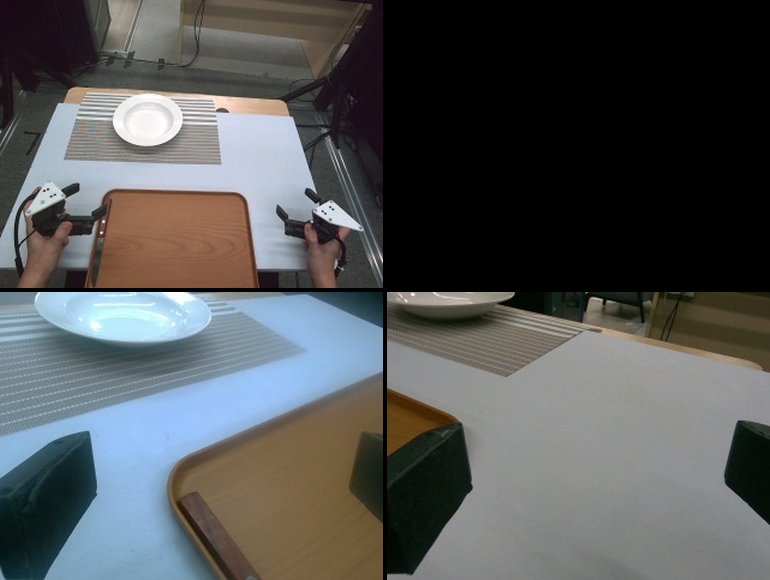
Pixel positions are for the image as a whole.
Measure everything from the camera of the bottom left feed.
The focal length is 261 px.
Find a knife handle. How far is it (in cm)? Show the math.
Location: (217, 537)
Opposite edges: (208, 548), (228, 533)
Size in pixels = √((228 - 208)² + (548 - 533)²) = 25 px
Actual size ≈ 1.6 cm
Distance from the camera = focal length · actual size / size in pixels = 261 · 1.6 / 25 = 16.7 cm
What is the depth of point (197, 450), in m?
0.199
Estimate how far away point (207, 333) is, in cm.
38.4
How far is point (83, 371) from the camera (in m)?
0.271
